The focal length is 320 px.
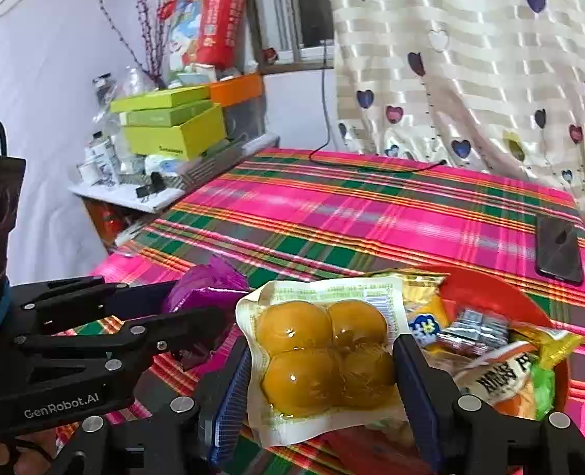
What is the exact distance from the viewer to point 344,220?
484 millimetres

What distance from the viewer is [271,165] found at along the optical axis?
73.5cm

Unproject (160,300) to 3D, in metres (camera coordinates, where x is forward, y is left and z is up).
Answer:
(0.177, 0.080, -0.036)

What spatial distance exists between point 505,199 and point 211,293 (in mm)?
538

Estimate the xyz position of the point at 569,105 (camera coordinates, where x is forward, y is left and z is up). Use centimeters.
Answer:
(45.1, -59.3, 30.9)

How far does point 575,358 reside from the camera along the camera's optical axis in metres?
0.209

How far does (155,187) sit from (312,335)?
0.731 metres

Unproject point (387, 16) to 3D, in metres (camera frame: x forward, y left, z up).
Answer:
(0.589, -0.205, 0.526)

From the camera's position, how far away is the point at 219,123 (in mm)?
767

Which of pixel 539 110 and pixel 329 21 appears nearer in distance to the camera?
pixel 539 110

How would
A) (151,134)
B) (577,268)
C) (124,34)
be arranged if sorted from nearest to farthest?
(577,268) → (151,134) → (124,34)

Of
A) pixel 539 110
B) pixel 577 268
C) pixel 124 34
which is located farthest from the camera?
pixel 124 34

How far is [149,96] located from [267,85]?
15.02 inches

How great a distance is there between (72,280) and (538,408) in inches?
13.43

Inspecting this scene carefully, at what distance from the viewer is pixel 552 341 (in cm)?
14.2

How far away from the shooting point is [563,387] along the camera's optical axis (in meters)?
0.156

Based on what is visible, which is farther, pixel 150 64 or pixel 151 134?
pixel 150 64

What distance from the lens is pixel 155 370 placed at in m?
0.303

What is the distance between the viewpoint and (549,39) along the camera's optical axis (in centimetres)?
39.0

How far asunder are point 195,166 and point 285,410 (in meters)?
0.717

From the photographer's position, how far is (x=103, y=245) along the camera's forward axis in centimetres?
123.3

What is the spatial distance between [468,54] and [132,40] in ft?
3.800

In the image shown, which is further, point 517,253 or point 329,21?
point 329,21
